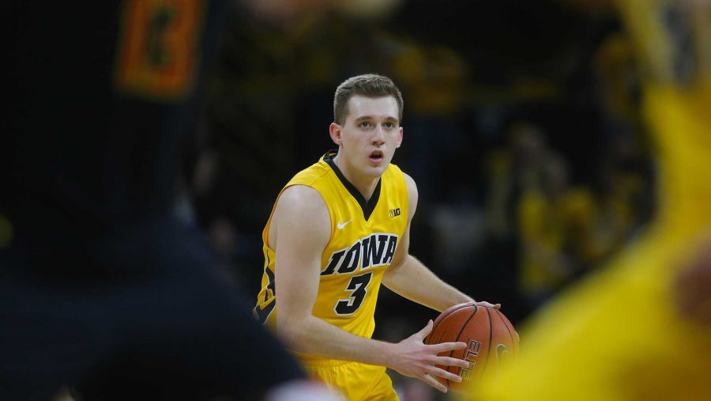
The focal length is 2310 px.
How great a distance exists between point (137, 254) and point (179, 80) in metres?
0.47

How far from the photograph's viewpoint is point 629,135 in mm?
23969

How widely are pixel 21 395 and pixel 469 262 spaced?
15396mm

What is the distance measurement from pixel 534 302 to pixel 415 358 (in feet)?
31.9

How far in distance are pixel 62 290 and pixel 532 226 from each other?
15.1 meters

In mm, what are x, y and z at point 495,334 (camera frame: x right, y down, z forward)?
(635, 608, 10453)

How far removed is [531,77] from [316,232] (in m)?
16.1

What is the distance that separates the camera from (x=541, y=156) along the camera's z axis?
70.7 feet

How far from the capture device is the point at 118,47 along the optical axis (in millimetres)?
5852

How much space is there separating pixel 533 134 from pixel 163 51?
1648 centimetres

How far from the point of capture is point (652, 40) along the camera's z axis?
228 inches

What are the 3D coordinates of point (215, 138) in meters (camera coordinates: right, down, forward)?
(-1.78, -0.79, 29.28)

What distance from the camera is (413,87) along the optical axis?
25.3m

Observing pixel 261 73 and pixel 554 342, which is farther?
pixel 261 73

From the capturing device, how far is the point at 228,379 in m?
5.82

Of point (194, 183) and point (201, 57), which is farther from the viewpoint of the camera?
point (194, 183)

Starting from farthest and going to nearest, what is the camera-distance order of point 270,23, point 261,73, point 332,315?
point 261,73 > point 332,315 > point 270,23

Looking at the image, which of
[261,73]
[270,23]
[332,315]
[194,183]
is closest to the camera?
[270,23]

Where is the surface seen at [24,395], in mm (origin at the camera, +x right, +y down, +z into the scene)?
(-802, 471, 5598)

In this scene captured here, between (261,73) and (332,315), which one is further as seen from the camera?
(261,73)

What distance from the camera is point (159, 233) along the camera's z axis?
598 centimetres

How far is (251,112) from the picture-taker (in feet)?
97.8

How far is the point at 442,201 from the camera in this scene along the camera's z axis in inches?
1024
